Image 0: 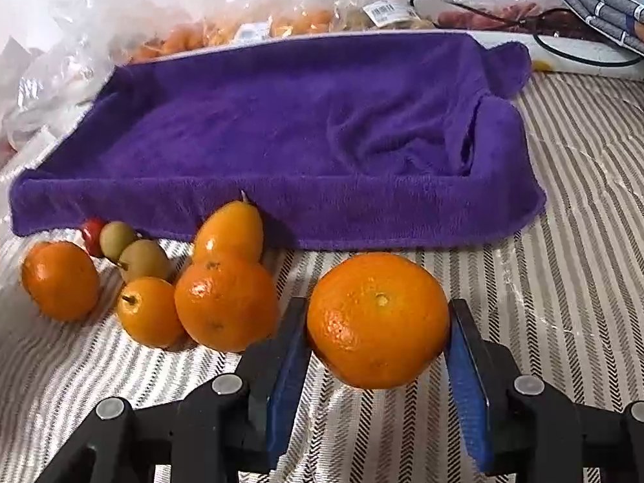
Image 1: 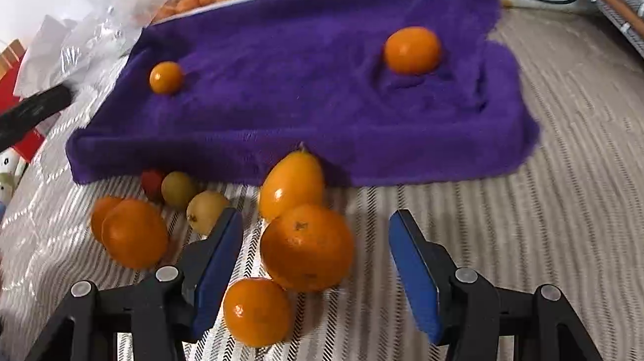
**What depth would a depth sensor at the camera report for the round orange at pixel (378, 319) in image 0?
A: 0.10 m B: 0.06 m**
A

